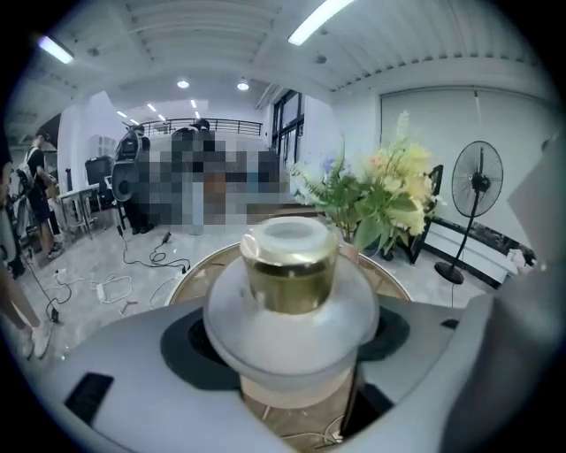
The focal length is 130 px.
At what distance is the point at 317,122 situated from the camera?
2945mm

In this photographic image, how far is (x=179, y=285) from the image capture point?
25.4 cm

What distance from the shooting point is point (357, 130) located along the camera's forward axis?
210.2 centimetres

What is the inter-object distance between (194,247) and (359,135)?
3.208 metres

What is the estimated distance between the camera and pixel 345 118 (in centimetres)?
224.4

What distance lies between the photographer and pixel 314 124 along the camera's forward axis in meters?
3.065

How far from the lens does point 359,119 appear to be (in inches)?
78.42

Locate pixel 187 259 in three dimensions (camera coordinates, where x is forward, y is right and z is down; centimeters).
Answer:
(96.5, -82.8, 28.5)

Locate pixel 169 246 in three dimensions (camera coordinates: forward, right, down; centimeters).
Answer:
(111.6, -119.1, 21.0)

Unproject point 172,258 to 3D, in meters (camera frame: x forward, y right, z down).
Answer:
(0.946, -0.987, 0.287)

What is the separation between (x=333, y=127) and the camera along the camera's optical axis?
2581 millimetres

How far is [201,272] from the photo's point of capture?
329mm

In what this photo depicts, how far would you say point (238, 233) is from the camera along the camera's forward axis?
61.92 inches
